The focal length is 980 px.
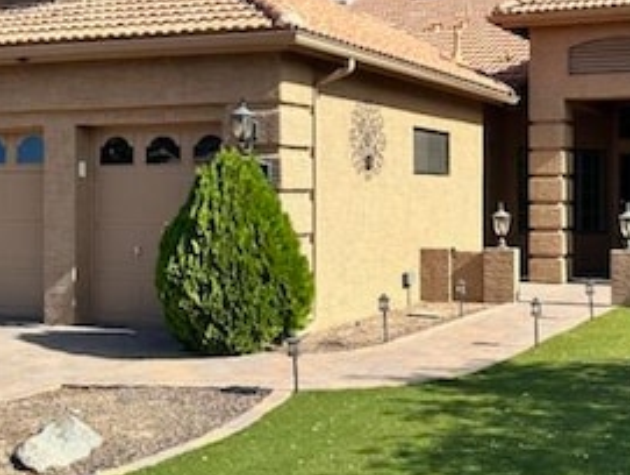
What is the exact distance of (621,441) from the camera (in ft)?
22.5

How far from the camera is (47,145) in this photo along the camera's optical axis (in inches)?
549

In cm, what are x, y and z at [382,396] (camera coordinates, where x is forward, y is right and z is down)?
(867, 60, 139)

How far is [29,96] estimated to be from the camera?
14.1m

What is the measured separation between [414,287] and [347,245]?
2.41m

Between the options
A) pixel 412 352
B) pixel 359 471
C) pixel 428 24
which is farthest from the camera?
pixel 428 24

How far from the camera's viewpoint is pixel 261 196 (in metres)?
11.3

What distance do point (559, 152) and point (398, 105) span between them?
12.4 ft

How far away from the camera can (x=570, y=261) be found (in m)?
18.0

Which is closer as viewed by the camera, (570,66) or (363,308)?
(363,308)

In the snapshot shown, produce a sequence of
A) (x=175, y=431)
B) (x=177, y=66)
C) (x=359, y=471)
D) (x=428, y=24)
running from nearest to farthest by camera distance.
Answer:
(x=359, y=471)
(x=175, y=431)
(x=177, y=66)
(x=428, y=24)

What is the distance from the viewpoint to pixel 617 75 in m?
16.2

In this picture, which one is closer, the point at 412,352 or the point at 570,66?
the point at 412,352

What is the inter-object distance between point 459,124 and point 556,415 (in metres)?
9.70

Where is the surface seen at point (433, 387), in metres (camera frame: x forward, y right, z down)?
(9.01, 1.09, 1.37)

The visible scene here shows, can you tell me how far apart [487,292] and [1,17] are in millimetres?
8240

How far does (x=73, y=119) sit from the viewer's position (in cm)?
1377

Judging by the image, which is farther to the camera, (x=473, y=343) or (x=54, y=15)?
(x=54, y=15)

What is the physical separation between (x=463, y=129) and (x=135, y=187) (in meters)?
6.05

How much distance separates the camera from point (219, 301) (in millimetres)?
11140

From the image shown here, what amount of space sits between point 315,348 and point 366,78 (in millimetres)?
4176

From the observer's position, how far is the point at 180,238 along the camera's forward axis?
1134 cm

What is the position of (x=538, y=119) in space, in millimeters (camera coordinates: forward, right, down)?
(16992, 3944, -2082)
